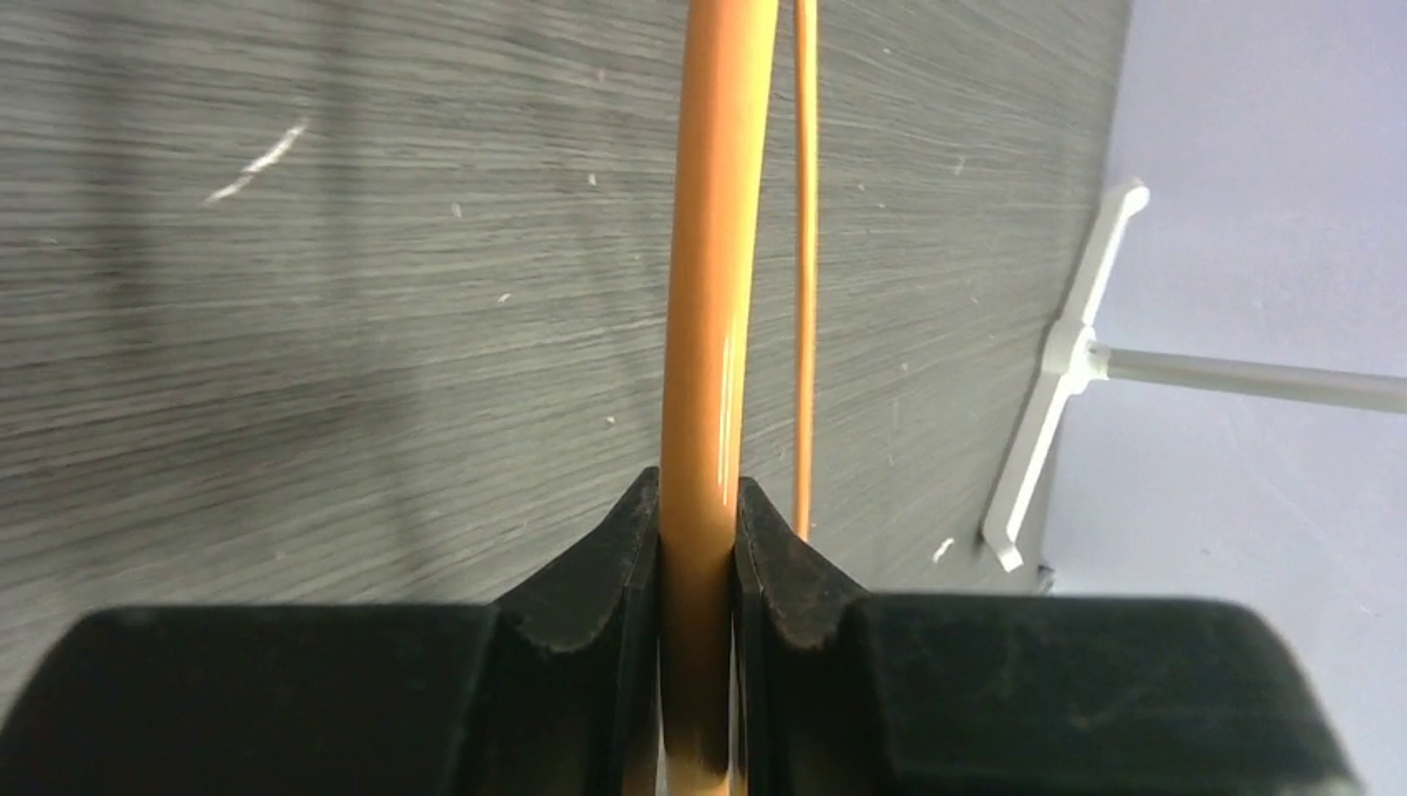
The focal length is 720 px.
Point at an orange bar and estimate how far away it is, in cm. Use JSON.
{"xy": [730, 37], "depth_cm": 8.8}
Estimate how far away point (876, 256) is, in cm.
33.0
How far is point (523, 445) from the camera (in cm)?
19.5
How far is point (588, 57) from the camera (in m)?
0.19
